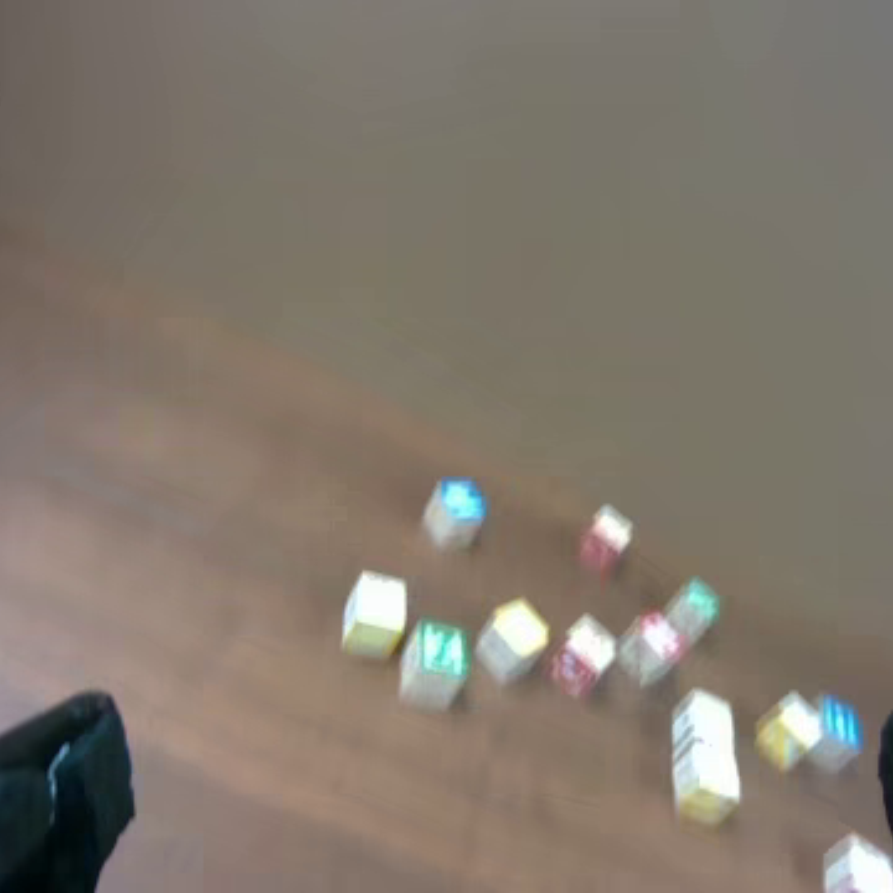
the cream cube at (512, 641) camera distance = 509 mm.
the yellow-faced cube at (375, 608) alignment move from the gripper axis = Left 87 mm and down 222 mm.
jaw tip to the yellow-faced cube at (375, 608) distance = 395 mm.
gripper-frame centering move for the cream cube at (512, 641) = Left 8 mm and down 261 mm.
